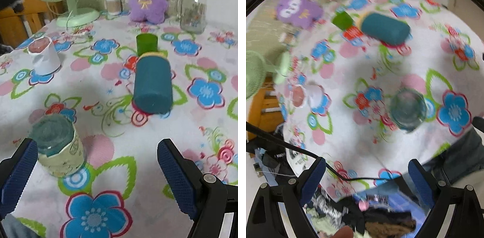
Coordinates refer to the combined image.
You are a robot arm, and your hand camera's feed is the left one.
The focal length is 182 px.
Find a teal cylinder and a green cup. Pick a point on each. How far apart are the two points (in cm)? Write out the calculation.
Teal cylinder: at (153, 84), depth: about 26.7 cm
Green cup: at (146, 43), depth: about 37.5 cm
Gap in the image plane: about 9.7 cm
Depth gap = 37.5 - 26.7 = 10.8 cm
Distance = sqrt(gap in the image plane^2 + depth gap^2) = sqrt(9.7^2 + 10.8^2) = 14.5 cm
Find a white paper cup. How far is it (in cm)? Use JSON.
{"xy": [44, 57], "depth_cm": 38.3}
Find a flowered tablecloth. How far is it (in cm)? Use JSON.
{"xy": [202, 128], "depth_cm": 24.9}
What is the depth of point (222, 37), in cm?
43.9
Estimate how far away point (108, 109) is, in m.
0.310
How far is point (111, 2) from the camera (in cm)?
61.5
